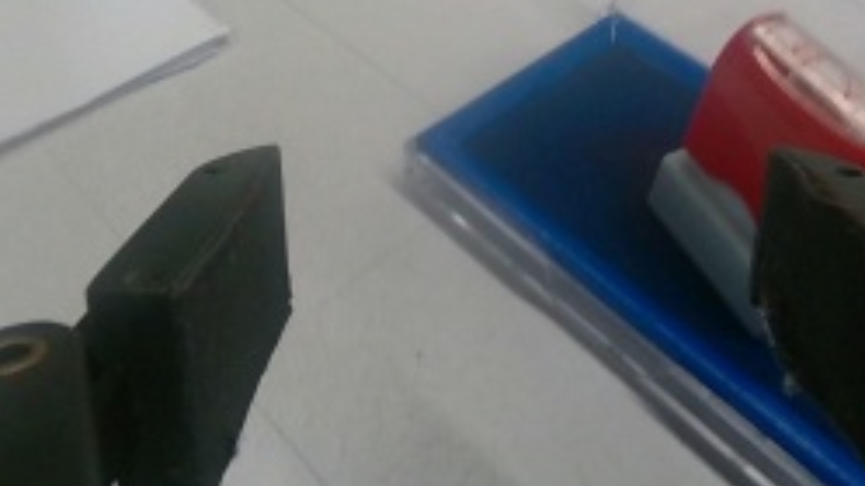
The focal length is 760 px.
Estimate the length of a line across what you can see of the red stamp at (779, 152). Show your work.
Real size: about 5.5 cm
Edge pixels: (684, 253), (854, 74)
Size in pixels = sqrt((854 - 684)^2 + (253 - 74)^2) = 247 px
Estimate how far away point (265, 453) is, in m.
0.157
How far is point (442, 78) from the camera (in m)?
0.238
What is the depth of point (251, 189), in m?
0.088
